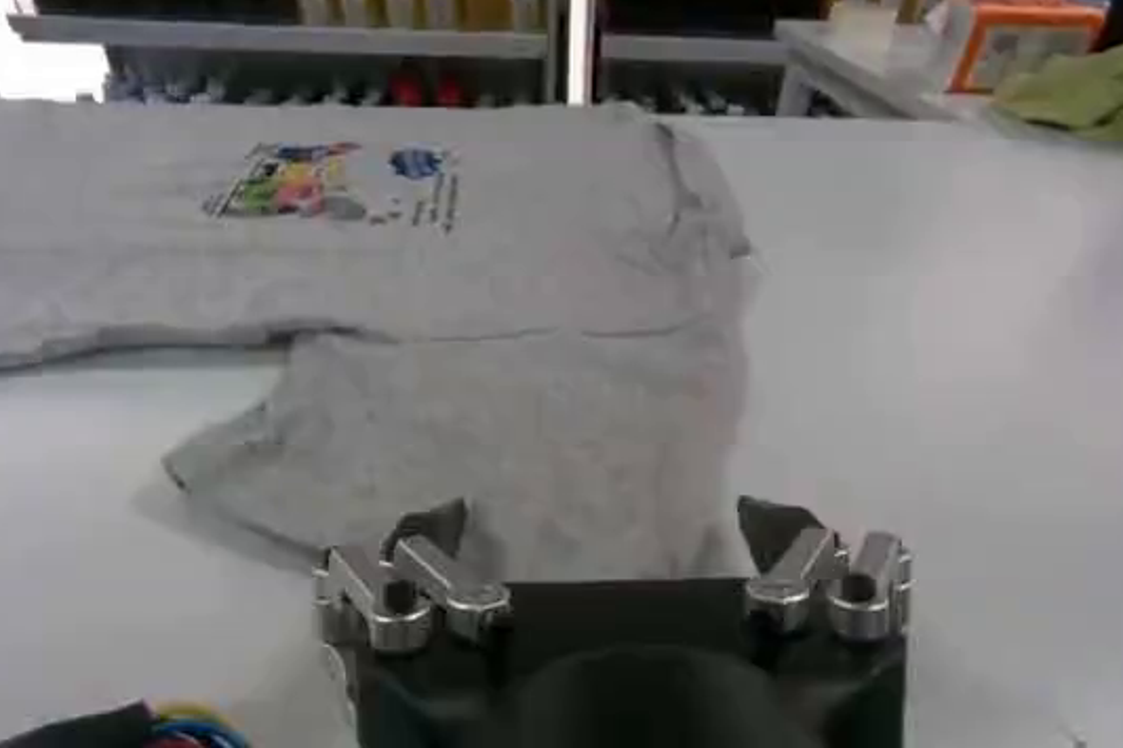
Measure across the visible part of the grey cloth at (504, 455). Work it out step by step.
Real span ≈ 19.6 cm
Endpoints: (167, 469), (725, 447)
Span in pixels = √((725 − 167)² + (469 − 447)²) = 558 px
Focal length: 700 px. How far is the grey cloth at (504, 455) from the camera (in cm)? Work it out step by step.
Depth = focal length × real span / span in pixels = 700 × 19.6 / 558 = 24.6 cm
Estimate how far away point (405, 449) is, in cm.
25.3
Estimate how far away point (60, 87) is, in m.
1.779
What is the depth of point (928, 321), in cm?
35.4
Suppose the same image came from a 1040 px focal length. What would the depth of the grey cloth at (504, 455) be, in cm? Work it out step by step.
Depth = focal length × real span / span in pixels = 1040 × 19.6 / 558 = 36.5 cm
